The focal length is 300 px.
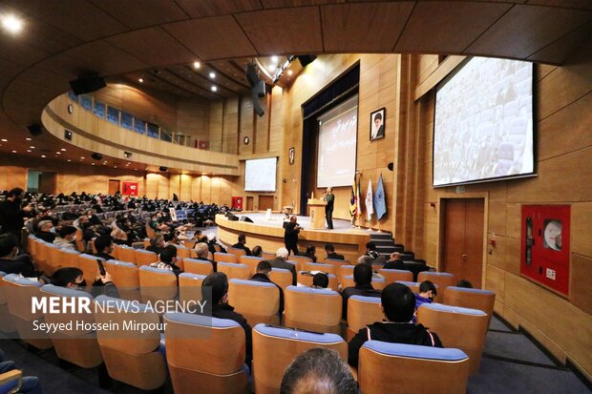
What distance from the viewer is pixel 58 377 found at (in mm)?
2176

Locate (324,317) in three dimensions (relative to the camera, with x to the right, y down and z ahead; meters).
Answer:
(0.23, 0.97, 2.45)

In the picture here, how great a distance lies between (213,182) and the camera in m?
22.8

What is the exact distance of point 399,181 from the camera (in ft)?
24.9

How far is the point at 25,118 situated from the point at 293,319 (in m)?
8.22

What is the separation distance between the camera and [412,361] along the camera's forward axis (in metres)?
1.26

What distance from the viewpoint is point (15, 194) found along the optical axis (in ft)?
15.4

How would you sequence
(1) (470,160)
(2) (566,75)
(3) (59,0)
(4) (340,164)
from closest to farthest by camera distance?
(3) (59,0) → (2) (566,75) → (1) (470,160) → (4) (340,164)

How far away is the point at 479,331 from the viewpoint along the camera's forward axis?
2107 millimetres

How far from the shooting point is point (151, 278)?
313 cm

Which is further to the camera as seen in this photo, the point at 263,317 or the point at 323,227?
the point at 323,227

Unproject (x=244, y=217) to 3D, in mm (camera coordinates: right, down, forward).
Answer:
(-1725, 709, 10227)

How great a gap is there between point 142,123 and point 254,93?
722 centimetres

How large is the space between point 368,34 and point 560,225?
2.74 metres

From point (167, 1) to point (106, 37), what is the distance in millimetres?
1067

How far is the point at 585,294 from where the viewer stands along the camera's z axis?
269 centimetres

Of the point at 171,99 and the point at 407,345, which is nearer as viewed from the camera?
the point at 407,345

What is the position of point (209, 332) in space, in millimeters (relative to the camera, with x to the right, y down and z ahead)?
(-435, 683, 1525)

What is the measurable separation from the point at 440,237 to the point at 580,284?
3.46 m

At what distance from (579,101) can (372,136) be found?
244 inches

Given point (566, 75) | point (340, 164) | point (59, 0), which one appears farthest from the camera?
point (340, 164)

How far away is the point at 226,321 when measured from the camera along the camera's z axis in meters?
1.57

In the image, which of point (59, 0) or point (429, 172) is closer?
point (59, 0)
